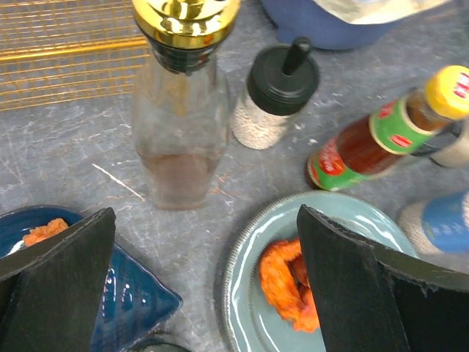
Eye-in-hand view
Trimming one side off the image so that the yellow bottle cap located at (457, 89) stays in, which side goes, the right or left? left
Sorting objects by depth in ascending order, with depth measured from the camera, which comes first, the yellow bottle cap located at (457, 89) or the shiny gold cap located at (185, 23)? the shiny gold cap
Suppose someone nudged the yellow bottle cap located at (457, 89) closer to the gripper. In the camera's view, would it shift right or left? left
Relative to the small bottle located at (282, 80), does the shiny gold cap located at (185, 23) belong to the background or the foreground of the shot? the foreground
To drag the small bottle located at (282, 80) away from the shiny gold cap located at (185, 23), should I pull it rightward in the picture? yes
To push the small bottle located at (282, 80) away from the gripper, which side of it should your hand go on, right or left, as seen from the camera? left
